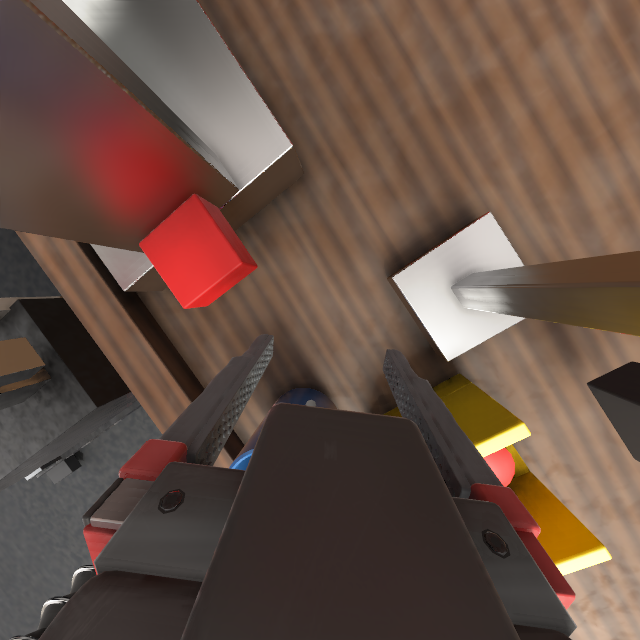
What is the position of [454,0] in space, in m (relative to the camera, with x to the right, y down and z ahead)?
(0.122, -0.289, 0.207)

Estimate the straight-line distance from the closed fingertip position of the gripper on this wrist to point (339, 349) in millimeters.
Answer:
99

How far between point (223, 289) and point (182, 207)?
63 millimetres

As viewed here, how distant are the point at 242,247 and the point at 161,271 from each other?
6.2cm

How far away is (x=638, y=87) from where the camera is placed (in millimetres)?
198

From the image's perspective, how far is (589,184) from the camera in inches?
8.35

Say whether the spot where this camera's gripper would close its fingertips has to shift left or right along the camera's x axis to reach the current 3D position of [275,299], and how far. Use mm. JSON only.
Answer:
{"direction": "left", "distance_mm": 58}

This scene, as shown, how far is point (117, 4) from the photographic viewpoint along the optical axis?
0.20m

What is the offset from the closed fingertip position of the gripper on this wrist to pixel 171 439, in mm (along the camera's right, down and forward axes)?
(-54, 15, -94)

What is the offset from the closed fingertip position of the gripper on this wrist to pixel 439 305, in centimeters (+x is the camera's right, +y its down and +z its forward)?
(10.6, -3.7, 4.8)

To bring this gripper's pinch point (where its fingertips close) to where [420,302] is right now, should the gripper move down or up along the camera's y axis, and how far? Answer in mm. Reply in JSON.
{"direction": "up", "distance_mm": 40}

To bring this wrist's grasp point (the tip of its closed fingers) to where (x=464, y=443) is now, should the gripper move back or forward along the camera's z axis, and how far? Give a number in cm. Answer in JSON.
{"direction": "back", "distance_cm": 8.2}

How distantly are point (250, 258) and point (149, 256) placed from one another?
73 millimetres

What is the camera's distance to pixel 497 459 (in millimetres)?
196

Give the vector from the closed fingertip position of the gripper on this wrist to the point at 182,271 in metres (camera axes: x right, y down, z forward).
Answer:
(-0.108, -0.060, 0.002)

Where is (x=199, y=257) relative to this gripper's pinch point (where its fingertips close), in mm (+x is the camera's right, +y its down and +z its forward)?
(-94, -69, -1)

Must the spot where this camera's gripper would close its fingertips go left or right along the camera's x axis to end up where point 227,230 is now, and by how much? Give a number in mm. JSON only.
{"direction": "left", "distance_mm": 77}

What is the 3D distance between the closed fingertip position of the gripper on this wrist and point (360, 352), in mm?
103

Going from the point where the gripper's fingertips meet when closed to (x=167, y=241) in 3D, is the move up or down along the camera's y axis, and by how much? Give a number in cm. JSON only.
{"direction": "up", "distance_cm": 8.1}

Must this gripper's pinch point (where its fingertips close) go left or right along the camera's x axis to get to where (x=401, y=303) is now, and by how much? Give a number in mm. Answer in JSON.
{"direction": "right", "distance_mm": 82}
